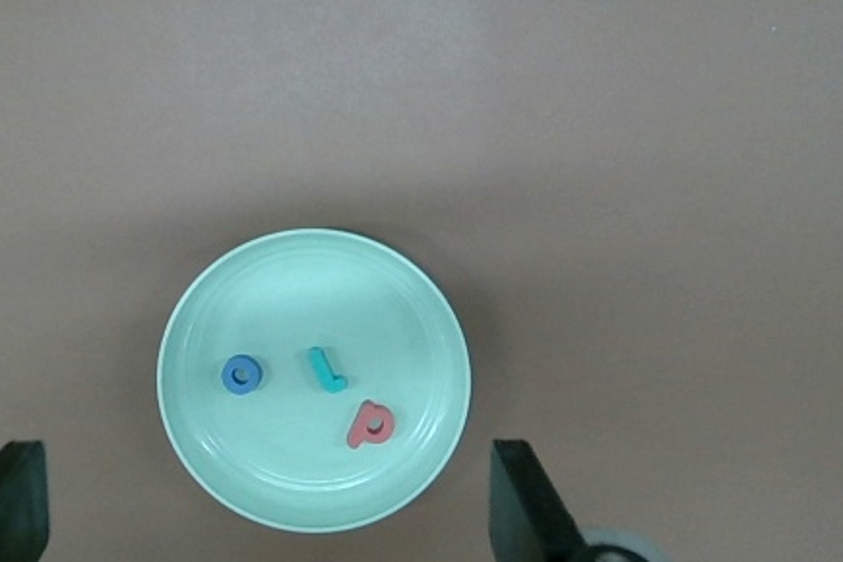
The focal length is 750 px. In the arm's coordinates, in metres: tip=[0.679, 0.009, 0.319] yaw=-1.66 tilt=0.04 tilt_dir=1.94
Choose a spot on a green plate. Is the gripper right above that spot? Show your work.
Green plate: pixel (297, 291)
Going straight down, the gripper lands at: (321, 215)
Error right in the image: about -0.017 m
Error up in the image: about -0.049 m
Image right, in the arm's axes = (cos(yaw), sin(yaw)) = (cos(-1.66), sin(-1.66)) = (-0.089, -0.996)
Image up, in the arm's axes = (-sin(yaw), cos(yaw)) = (0.996, -0.089)
Move = error right * image right + error up * image up = -0.017 * (-0.089, -0.996) + (-0.049) * (0.996, -0.089) = (-0.047, 0.021) m
Goal = tip + move = (0.679, 0.009) + (-0.047, 0.021) = (0.632, 0.030) m
Length of the move = sqrt((-0.047)^2 + 0.021^2) = 0.051 m
Lined up (within 0.02 m)? 0.051 >= 0.02, so no
